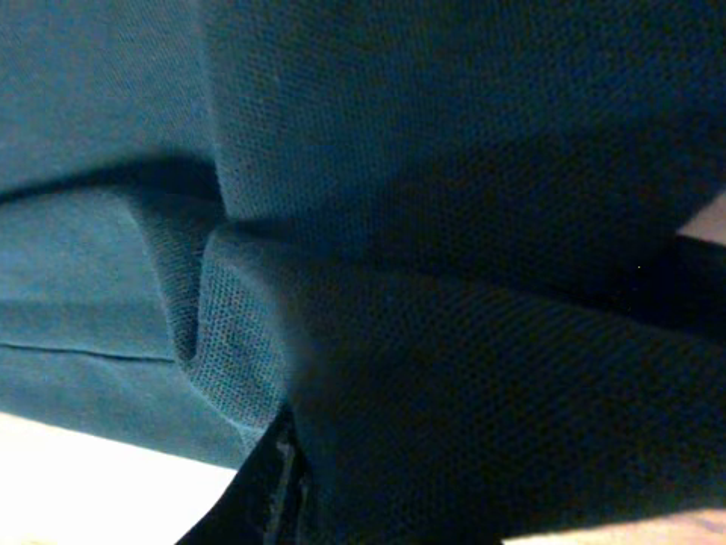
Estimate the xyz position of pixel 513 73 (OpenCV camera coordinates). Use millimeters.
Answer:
(24, -31, 79)

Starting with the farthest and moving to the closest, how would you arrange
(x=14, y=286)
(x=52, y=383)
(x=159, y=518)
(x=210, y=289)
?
1. (x=159, y=518)
2. (x=52, y=383)
3. (x=14, y=286)
4. (x=210, y=289)

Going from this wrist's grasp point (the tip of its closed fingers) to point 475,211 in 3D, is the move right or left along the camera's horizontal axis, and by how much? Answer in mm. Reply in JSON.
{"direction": "right", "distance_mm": 26}

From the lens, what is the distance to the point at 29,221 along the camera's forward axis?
11.9 centimetres

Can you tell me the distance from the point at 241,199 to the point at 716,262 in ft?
0.28

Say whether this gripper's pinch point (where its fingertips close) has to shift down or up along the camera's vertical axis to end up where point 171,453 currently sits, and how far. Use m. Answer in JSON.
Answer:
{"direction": "down", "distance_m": 0.026}

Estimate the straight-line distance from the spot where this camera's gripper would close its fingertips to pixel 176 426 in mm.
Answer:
77

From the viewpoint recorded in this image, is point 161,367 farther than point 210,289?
Yes

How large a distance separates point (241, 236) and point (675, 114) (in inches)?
2.99

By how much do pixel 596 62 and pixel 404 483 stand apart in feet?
0.22

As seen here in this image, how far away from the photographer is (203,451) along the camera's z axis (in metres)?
0.15

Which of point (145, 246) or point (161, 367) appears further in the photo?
point (161, 367)

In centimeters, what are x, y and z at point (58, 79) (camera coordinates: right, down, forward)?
(-6.8, -4.3, 10.5)

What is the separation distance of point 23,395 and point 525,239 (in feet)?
0.59

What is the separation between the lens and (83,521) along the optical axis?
0.684 feet

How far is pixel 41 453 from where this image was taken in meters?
0.19

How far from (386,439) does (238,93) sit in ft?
0.22

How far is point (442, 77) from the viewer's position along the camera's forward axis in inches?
3.22

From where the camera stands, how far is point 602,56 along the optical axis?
0.245 ft

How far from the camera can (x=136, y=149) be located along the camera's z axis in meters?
0.11

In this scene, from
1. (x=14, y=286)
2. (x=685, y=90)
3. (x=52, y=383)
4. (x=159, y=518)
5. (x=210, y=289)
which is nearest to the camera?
(x=685, y=90)

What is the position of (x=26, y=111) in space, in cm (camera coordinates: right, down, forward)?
(-8.1, -3.9, 11.1)

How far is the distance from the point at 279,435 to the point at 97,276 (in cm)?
7.4

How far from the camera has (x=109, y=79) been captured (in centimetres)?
10.1

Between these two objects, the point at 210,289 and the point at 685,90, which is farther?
the point at 210,289

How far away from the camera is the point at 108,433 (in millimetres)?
166

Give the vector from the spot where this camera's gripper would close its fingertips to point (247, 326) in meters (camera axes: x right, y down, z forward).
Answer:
(-0.017, -0.024, 0.001)
